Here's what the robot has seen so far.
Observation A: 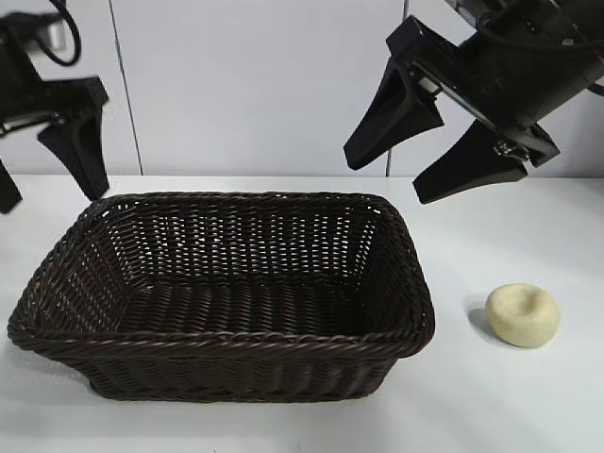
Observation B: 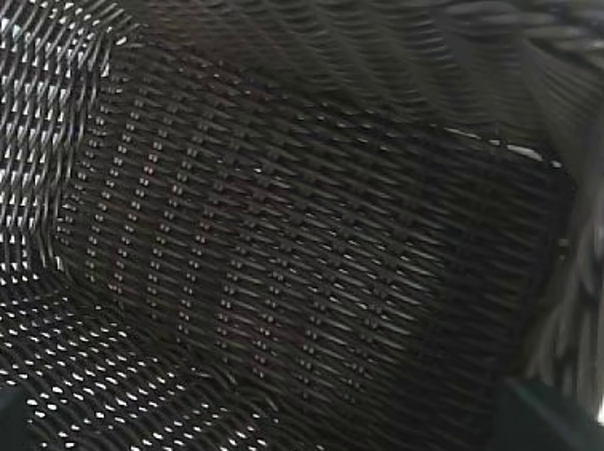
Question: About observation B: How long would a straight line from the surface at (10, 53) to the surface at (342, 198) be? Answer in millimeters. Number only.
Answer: 160

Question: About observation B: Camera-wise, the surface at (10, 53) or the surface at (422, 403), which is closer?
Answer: surface at (422, 403)

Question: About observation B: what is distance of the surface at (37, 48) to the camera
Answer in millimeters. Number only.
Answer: 363

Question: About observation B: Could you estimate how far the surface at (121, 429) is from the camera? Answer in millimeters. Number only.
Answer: 296

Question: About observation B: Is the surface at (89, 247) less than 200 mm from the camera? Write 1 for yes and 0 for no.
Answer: 0

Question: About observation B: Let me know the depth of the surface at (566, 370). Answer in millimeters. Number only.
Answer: 174

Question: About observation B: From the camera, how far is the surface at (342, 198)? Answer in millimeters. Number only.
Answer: 331

